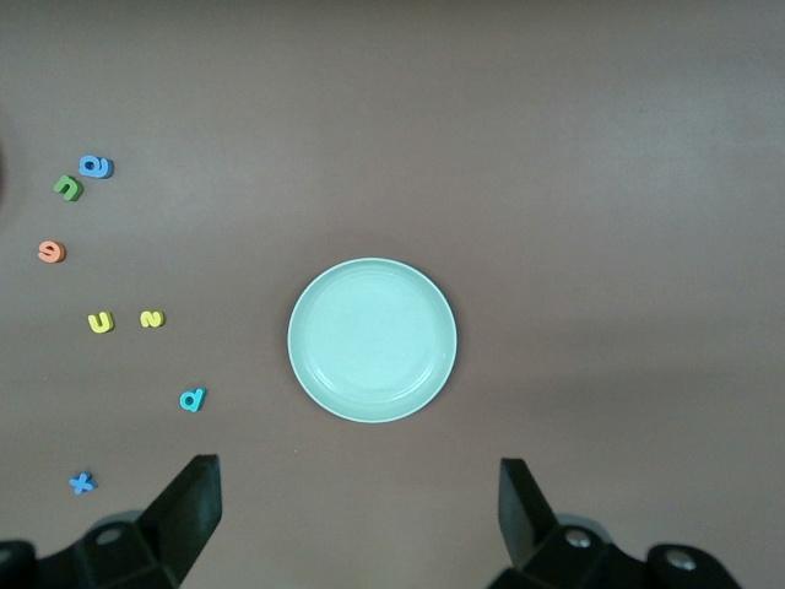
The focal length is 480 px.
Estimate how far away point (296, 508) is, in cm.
61.4
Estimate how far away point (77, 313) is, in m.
0.582
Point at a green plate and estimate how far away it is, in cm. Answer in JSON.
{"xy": [371, 340], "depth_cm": 57.6}
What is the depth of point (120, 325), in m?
0.583
